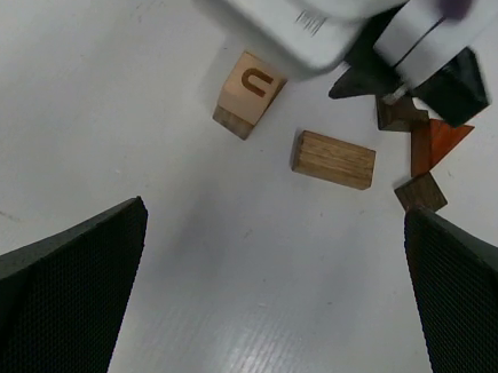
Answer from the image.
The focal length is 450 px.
the brown block at (329, 159) depth (from camera) (inches) = 13
the brown block at (329, 159) side relative to gripper (left/right) = right
